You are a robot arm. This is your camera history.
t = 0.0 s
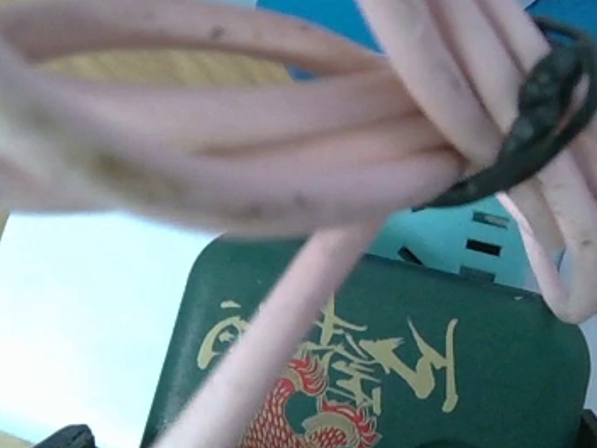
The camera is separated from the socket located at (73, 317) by 12.1 centimeters.
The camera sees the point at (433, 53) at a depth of 6.1 centimeters.
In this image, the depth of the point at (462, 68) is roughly 6.4 centimeters.
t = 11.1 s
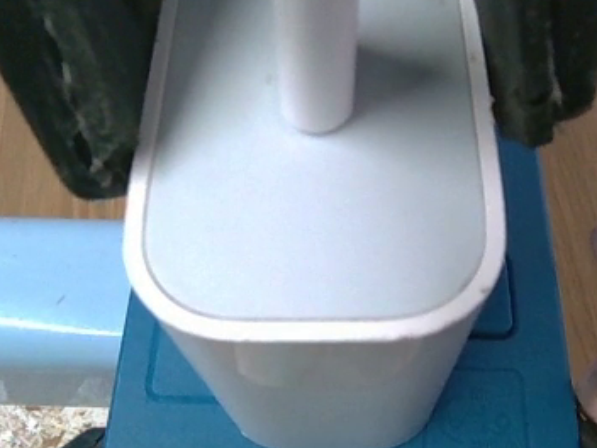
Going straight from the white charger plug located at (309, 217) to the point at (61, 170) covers 1.9 centimeters.
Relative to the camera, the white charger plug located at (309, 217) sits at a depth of 4.7 centimeters.
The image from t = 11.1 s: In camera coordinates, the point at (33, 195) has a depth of 20.2 centimeters.
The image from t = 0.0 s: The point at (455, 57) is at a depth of 6.4 centimeters.
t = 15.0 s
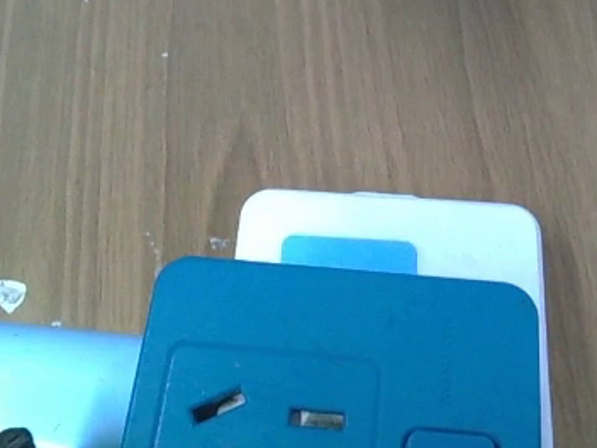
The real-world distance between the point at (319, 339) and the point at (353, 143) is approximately 12.5 centimeters.
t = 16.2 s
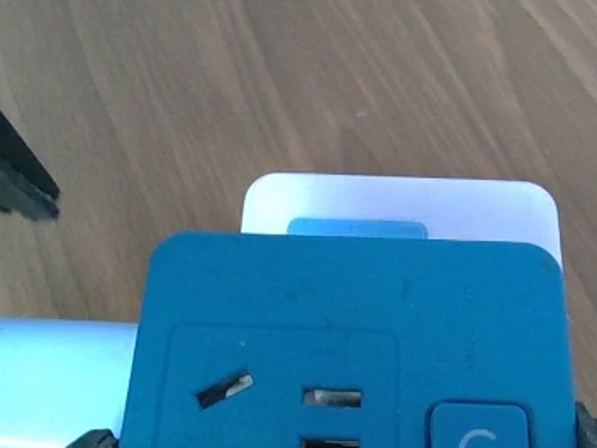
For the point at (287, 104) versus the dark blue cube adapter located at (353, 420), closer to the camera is the dark blue cube adapter located at (353, 420).
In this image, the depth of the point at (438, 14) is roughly 22.6 centimeters.
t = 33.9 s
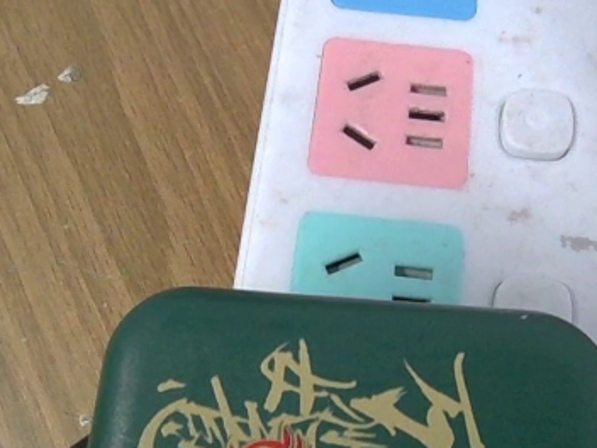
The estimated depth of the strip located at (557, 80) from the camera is 14.4 centimeters.
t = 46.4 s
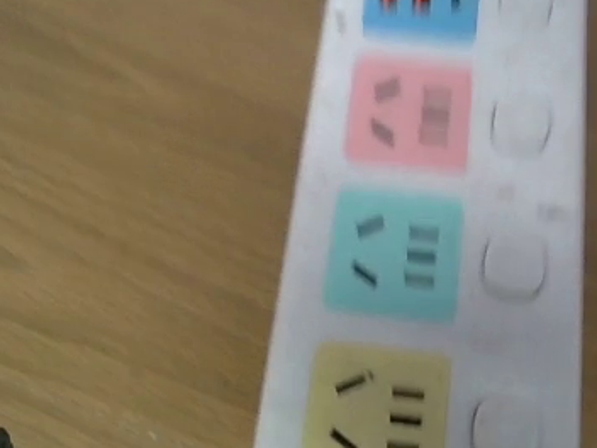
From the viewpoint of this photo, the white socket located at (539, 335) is 16.7 centimeters away.
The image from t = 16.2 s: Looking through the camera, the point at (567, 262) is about 18.5 centimeters away.
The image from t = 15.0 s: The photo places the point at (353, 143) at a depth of 21.4 centimeters.
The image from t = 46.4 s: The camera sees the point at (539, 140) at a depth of 18.7 centimeters.
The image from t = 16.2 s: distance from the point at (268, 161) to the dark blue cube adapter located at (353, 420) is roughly 13.0 centimeters
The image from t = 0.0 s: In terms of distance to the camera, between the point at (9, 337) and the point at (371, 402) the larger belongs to the point at (9, 337).
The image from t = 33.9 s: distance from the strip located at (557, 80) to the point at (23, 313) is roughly 13.7 centimeters
